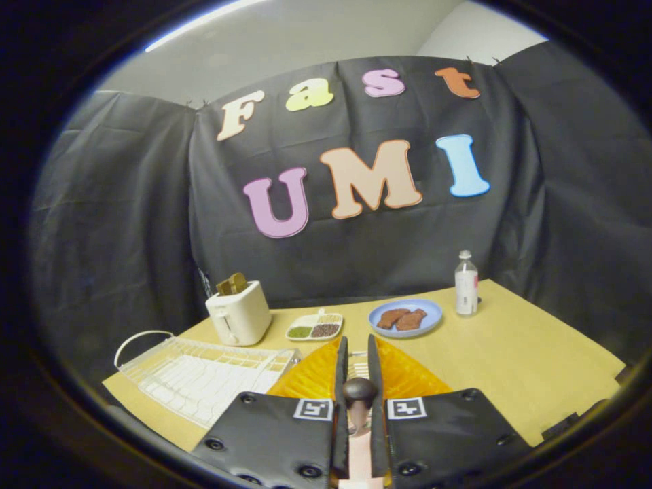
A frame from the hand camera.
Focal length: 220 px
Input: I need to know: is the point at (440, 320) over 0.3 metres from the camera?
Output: yes
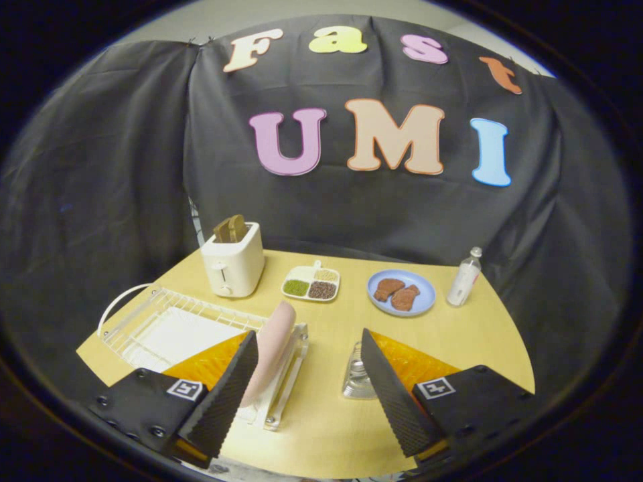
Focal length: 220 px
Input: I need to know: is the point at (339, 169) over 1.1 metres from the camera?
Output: no
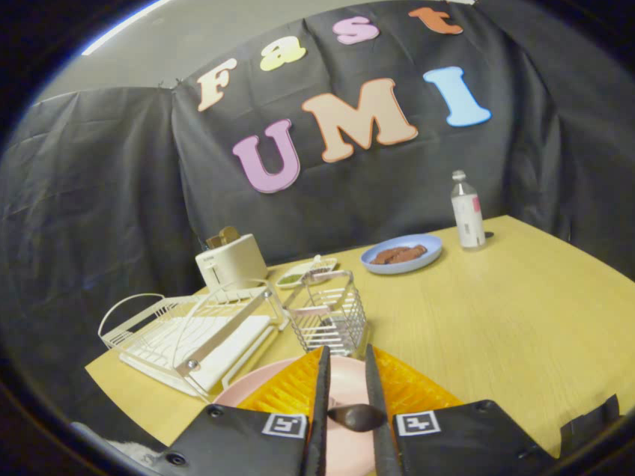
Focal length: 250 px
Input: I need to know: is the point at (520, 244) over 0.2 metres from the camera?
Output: yes
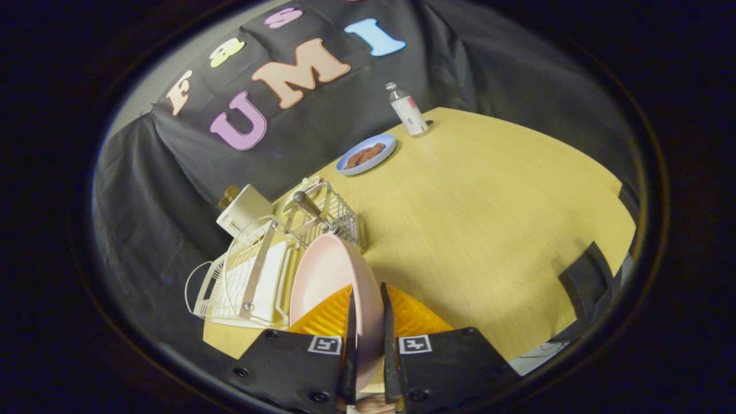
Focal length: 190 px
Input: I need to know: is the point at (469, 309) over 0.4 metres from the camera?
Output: no
